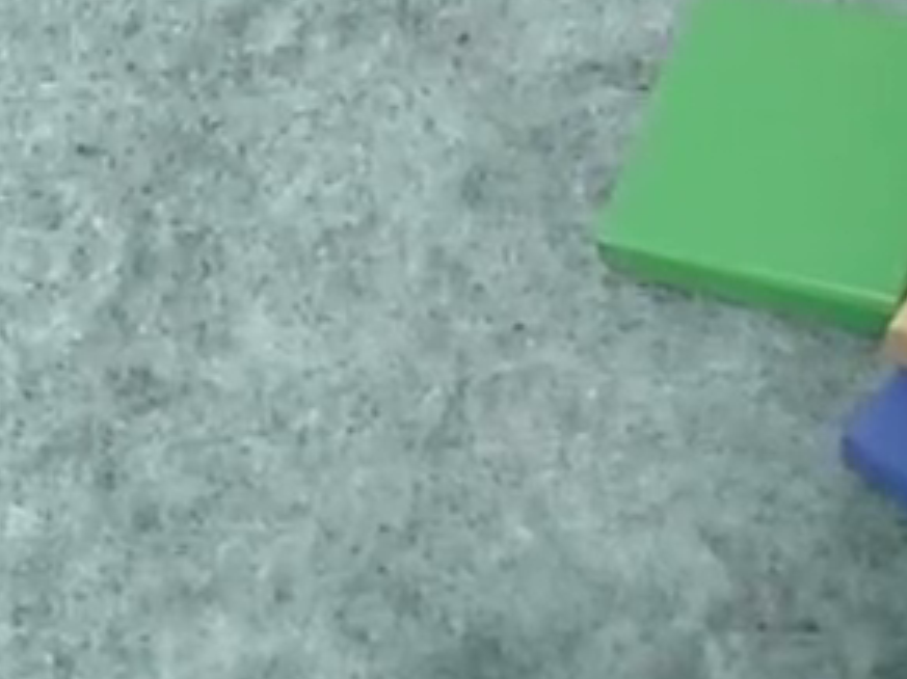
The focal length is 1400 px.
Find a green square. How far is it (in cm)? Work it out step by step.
Pixel: (805, 135)
Endpoints: (743, 299), (848, 3)
Apparent size = √((848 - 743)² + (299 - 3)²) = 314 px
Real size ≈ 3.8 cm
Distance = focal length × real size / apparent size = 1400 × 3.8 / 314 = 16.9 cm
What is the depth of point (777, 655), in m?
0.151
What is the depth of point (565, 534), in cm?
16.3
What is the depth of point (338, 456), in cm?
17.5
